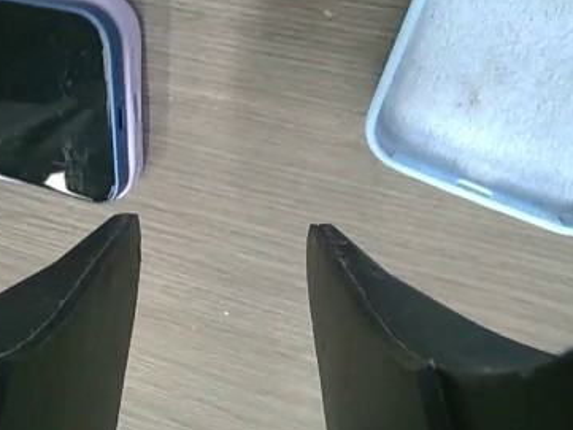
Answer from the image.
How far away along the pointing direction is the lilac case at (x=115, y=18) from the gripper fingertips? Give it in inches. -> 2.9 in along the approach axis.
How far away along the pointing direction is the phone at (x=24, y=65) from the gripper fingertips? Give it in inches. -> 2.9 in along the approach axis.
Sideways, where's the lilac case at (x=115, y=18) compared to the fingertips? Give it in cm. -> It comes to 3.4 cm left.
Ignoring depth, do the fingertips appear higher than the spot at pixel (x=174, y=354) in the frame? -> Yes.
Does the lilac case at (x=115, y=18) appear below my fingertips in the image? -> No.
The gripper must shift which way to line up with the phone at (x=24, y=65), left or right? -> Pretty sure it's left.
